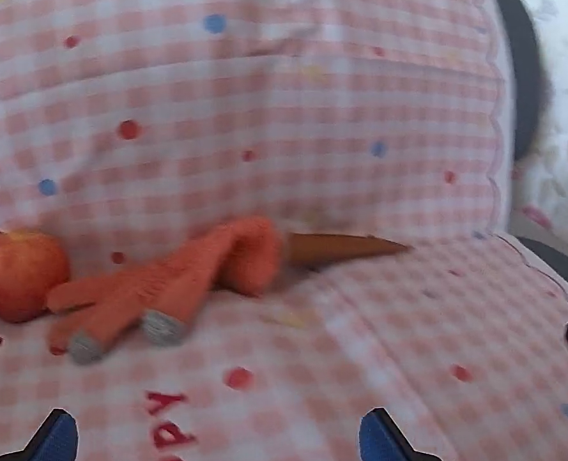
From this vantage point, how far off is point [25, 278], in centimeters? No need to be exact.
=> That's 23 cm.
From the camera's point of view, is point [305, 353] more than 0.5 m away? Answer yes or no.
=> no
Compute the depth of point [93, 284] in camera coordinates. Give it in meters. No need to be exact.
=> 0.26 m or so.
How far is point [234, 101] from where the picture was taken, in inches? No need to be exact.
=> It's 11 in away.
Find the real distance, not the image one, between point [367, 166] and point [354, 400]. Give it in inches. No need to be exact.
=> Best guess: 9 in.
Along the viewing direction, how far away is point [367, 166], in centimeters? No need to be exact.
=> Approximately 37 cm.
